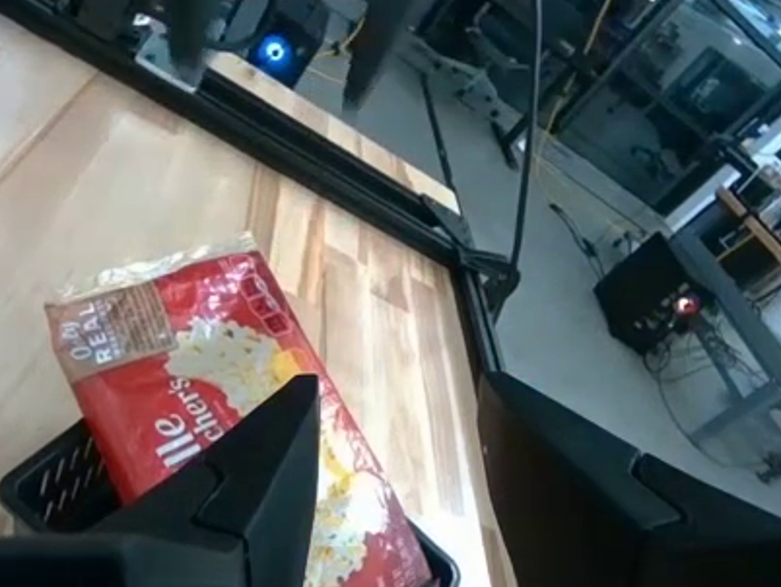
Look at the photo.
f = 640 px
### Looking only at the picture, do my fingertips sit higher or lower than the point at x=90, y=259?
In the picture, the fingertips appear lower than the point at x=90, y=259.

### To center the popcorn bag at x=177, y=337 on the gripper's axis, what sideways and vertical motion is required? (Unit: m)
The gripper should go 0.078 m left and 0.040 m down.

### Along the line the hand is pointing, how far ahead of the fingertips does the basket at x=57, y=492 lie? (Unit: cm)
8.1 cm ahead.

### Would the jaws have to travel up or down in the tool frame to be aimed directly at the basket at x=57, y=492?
In the gripper frame, pointing straight at the basket at x=57, y=492 requires the gripper to move down.

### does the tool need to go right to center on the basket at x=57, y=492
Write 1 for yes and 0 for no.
0

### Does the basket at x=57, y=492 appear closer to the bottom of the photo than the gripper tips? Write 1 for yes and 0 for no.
1.

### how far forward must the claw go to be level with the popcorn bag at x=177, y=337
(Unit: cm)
Close to 12.3 cm.

